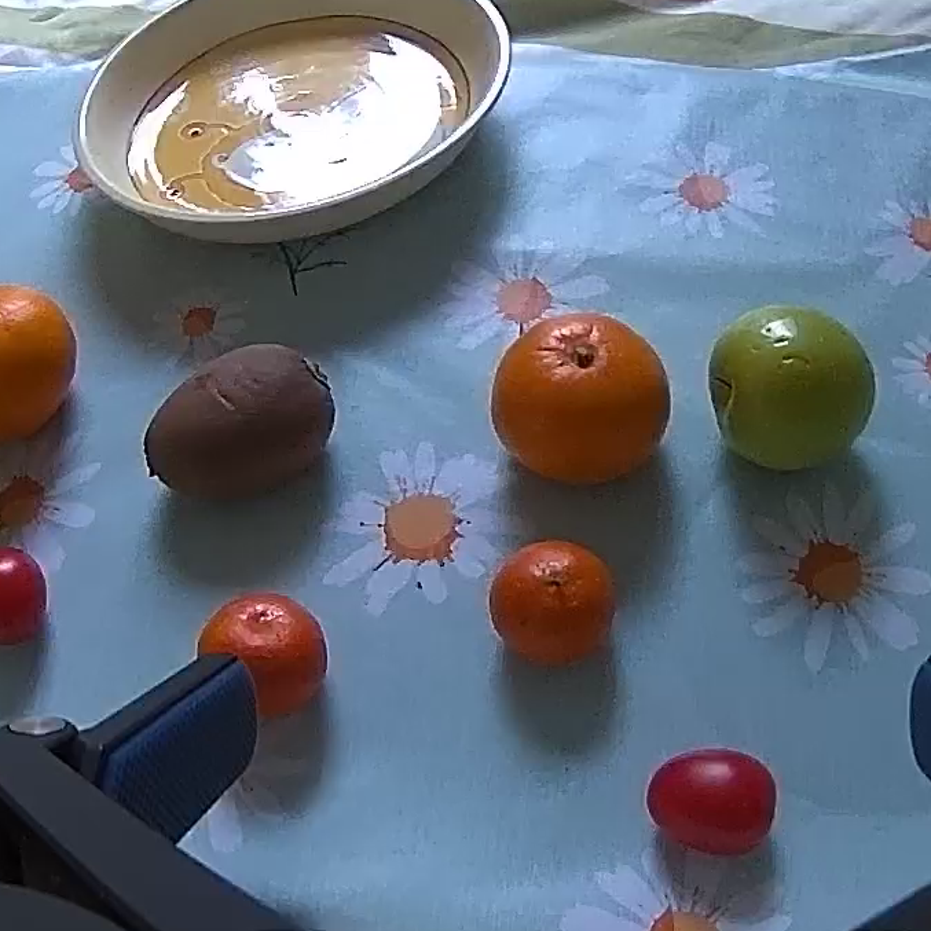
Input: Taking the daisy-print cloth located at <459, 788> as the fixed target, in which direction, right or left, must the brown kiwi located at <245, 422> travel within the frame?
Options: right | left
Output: right
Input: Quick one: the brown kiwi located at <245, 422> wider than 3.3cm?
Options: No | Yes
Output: Yes
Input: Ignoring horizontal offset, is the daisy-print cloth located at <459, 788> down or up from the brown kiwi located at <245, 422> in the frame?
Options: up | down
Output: down
